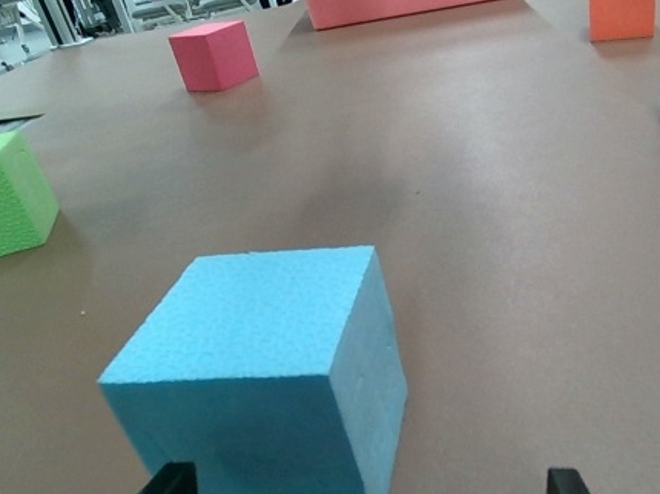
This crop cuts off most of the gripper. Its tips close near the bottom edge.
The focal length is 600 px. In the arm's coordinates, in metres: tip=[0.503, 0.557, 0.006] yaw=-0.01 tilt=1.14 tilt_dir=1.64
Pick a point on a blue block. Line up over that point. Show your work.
Blue block: pixel (261, 375)
Where the gripper would land: (377, 479)
Gap right in the picture ≈ -0.017 m
Gap up in the picture ≈ -0.005 m, after correcting for the viewing angle (in raw pixels, the point is above the landing spot)
Picture right, in the arm's axes = (cos(yaw), sin(yaw)) = (cos(-0.01), sin(-0.01)) = (1.000, -0.010)
Picture up, in the arm's axes = (-sin(yaw), cos(yaw)) = (0.010, 1.000)
Move = gap right * picture right + gap up * picture up = -0.017 * (1.000, -0.010) + (-0.005) * (0.010, 1.000) = (-0.017, -0.005) m
Target = tip + move = (0.503, 0.557) + (-0.017, -0.005) = (0.486, 0.552) m
Distance to move = sqrt((-0.017)^2 + (-0.005)^2) = 0.018 m
Already lined up (within 0.02 m)? 0.018 < 0.02, so yes
